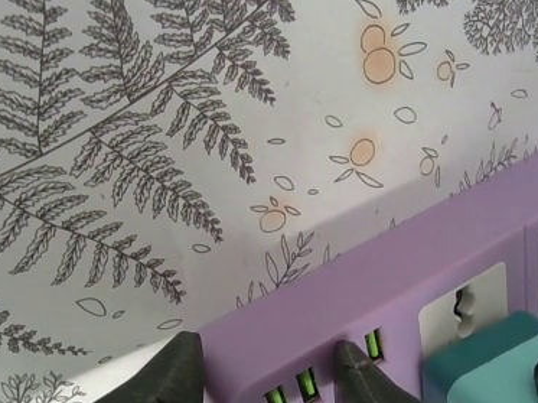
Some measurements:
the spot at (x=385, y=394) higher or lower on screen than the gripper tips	Lower
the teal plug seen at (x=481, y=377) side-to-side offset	Right 6 centimetres
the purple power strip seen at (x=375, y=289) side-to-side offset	Right 3 centimetres
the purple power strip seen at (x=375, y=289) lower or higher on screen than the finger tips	Higher
